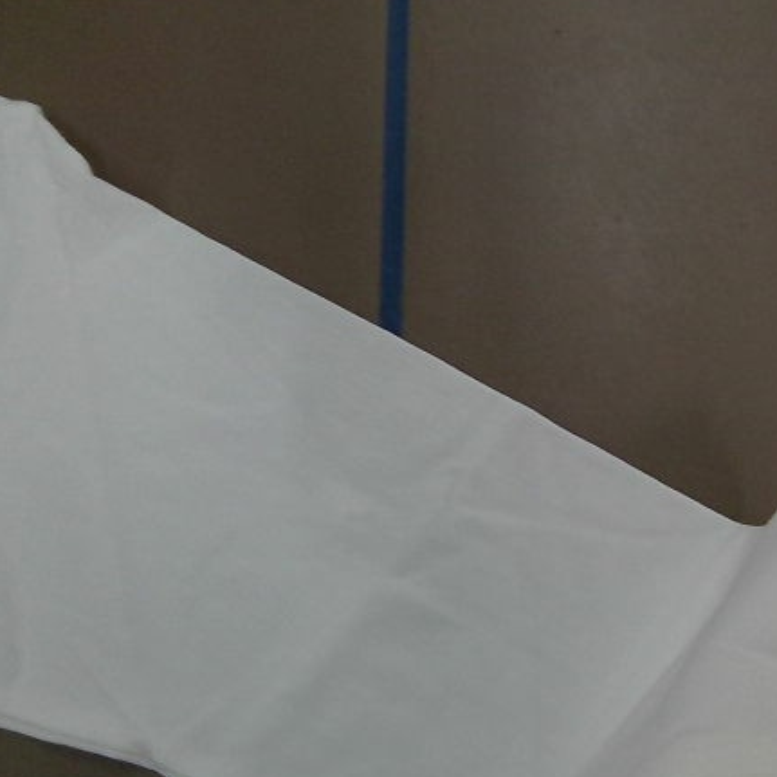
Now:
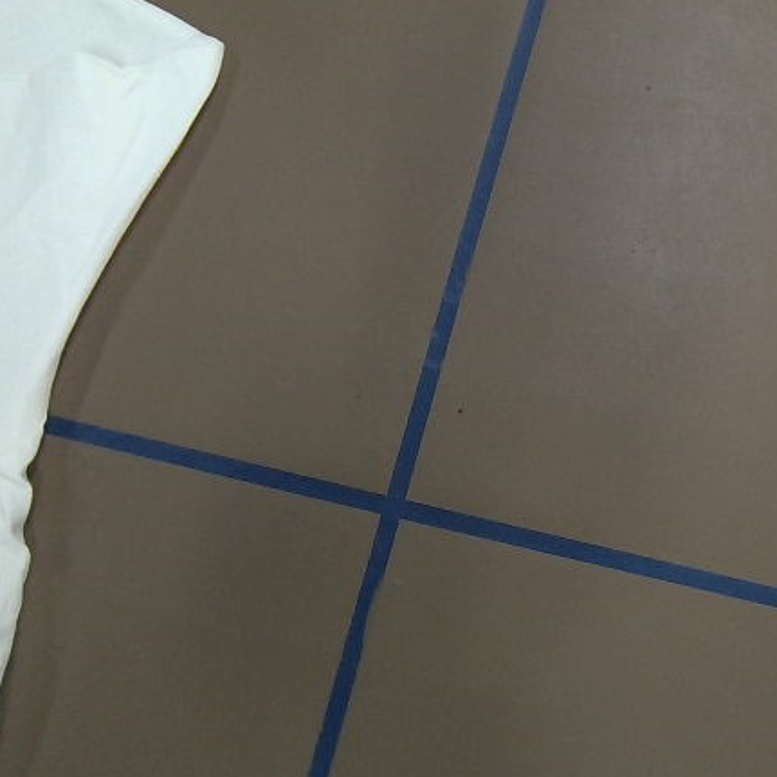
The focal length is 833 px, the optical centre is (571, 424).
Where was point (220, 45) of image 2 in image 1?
[31, 110]
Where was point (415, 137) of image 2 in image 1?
[294, 158]
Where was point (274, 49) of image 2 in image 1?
[99, 99]
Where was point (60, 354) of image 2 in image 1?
out of view
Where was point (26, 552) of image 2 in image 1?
out of view
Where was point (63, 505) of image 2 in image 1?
out of view
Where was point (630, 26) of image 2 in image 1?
out of view
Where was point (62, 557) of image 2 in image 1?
out of view
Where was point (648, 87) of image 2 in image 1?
[558, 32]
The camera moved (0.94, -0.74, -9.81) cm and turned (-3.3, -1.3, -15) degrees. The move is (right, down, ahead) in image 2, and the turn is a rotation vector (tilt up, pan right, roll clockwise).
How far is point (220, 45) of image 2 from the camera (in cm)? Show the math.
In image 1: (31, 110)
Lens distortion: small
Without the rotation = (31, 110) rotated by (3.3, 1.3, 15) degrees = (149, -71)
Parallax in y = -71 - 45 = -116 px
Pixels from centre = -71 - 424 = -495 px
Depth = (focal length * move down - pixels from centre * move ahead) / parallax = (833 * (-0.74) - (-495) * (-9.81)) / (-116) = (-616.42 - 4855.95) / (-116) = -5472.37 / (-116) = 47.2 cm
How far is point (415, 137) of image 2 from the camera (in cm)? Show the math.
In image 1: (294, 158)
Lens distortion: small
Without the rotation = (294, 158) rotated by (3.3, 1.3, 15) degrees = (394, 45)
Parallax in y = 45 - 137 = -92 px
Pixels from centre = 45 - 424 = -379 px
Depth = (focal length * move down - pixels from centre * move ahead) / parallax = (833 * (-0.74) - (-379) * (-9.81)) / (-92) = (-616.42 - 3717.99) / (-92) = -4334.41 / (-92) = 47.1 cm
